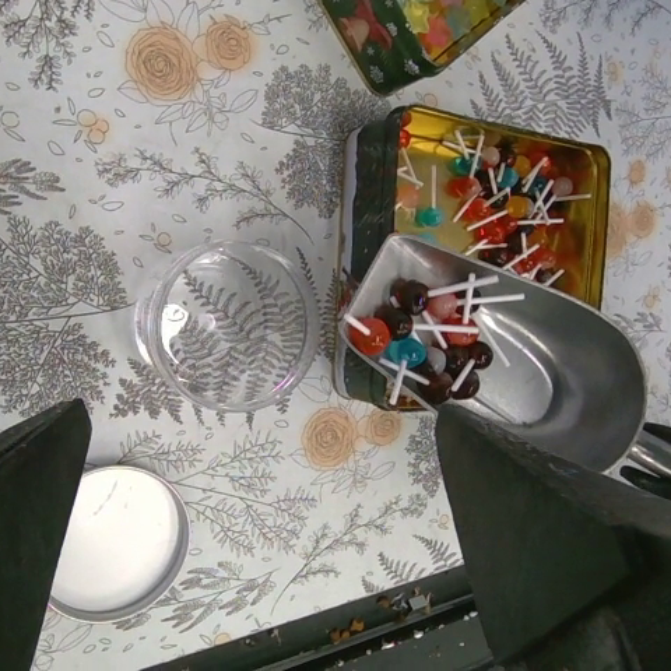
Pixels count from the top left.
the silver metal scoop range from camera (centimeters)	28
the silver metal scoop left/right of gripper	right
